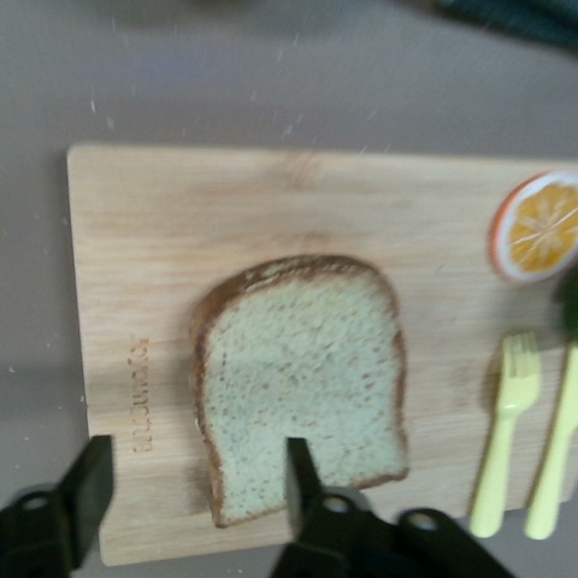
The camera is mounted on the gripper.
(1) Which side of the orange slice at x=544, y=228 is its near side to the gripper, right or left, as the camera sees it?
Solution: left
(2) To push the yellow fork at x=496, y=467 toward the gripper, which side of it should your hand go on, left or right, as seen from the camera?
Solution: right
